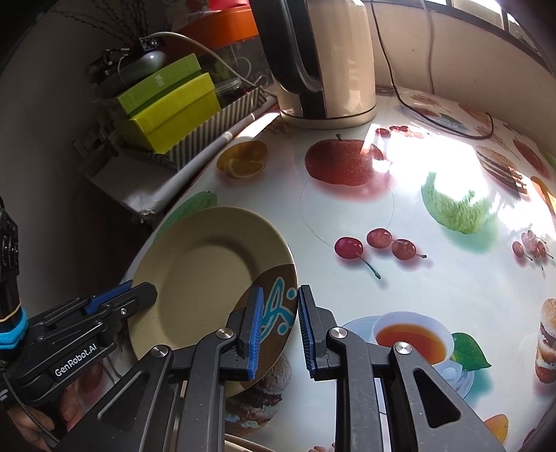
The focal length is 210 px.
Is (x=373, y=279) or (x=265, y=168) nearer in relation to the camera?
(x=373, y=279)

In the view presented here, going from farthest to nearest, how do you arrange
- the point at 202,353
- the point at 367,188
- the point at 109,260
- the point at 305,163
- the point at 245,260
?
the point at 109,260 → the point at 305,163 → the point at 367,188 → the point at 245,260 → the point at 202,353

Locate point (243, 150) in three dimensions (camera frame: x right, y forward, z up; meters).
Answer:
(-0.043, 0.251, 0.108)

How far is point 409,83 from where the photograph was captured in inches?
12.20

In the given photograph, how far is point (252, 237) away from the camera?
150 mm

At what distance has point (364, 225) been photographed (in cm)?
15.4

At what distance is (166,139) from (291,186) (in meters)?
0.227

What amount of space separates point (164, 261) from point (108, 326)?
8.5 centimetres

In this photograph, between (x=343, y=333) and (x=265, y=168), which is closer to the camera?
(x=343, y=333)

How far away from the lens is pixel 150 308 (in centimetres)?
14.6

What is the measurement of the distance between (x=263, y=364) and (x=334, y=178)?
0.534ft

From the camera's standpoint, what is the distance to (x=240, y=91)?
328 mm

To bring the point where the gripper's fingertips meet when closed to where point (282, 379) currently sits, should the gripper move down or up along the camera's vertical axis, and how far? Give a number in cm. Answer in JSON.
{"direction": "down", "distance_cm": 5.0}

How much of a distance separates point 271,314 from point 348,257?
0.066 meters

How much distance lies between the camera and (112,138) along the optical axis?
1.360 ft

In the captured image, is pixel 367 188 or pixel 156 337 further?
pixel 367 188

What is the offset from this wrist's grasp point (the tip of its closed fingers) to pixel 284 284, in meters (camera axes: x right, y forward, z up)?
(0.003, -0.007, 0.008)

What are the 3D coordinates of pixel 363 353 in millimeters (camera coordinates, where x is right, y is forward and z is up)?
(31, 64, -42)

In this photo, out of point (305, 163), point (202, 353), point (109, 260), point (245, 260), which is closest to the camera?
point (202, 353)

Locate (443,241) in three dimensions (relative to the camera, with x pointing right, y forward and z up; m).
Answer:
(0.127, 0.128, -0.004)

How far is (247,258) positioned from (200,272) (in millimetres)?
41

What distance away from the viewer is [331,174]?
19.1cm

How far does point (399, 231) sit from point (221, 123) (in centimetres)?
29.6

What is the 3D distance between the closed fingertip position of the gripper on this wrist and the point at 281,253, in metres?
0.026

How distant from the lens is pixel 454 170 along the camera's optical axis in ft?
0.522

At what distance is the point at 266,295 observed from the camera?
0.414 ft

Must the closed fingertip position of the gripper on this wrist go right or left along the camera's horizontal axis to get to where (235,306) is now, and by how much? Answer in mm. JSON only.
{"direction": "left", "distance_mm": 29}
